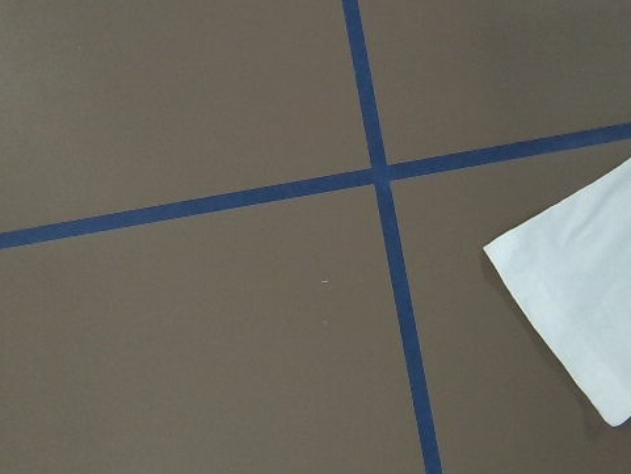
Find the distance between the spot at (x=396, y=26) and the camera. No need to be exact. ~38 cm
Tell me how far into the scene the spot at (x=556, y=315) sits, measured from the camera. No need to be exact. ~37 cm
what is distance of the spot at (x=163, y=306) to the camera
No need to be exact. ~38 cm
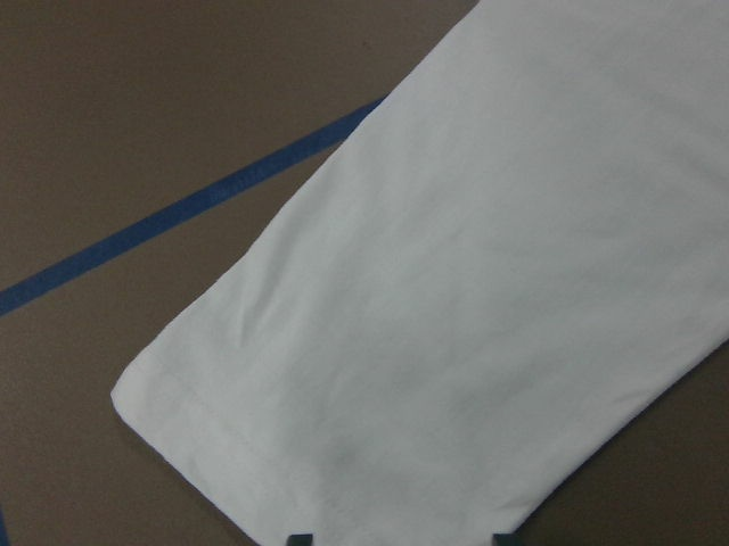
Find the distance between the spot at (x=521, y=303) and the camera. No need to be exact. ~18 cm
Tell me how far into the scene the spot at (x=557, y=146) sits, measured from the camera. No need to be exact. ~20 cm
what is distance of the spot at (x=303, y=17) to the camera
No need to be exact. ~24 cm
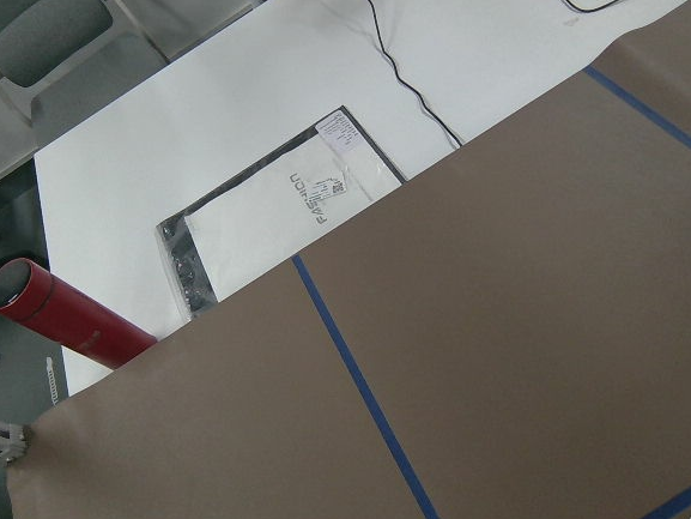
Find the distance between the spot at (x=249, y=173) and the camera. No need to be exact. ~89 cm
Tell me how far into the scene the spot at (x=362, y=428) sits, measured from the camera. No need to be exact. ~52 cm
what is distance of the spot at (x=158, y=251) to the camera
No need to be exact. ~88 cm
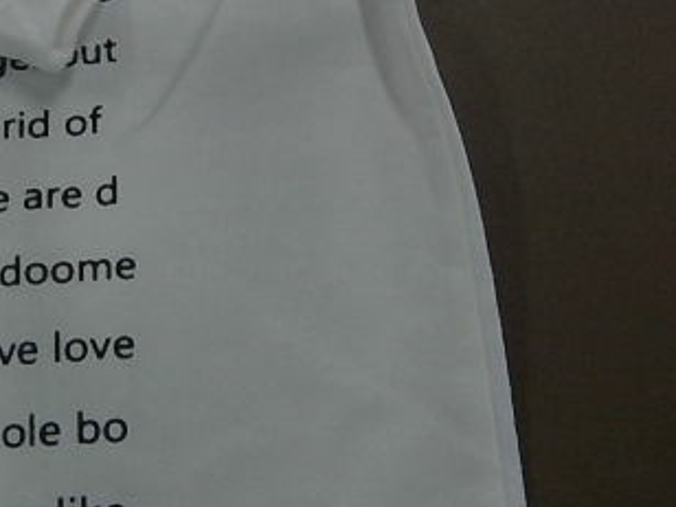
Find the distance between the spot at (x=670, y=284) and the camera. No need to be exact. ~30 cm
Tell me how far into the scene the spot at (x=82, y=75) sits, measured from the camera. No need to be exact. ~30 cm
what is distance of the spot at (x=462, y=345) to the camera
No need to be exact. ~29 cm
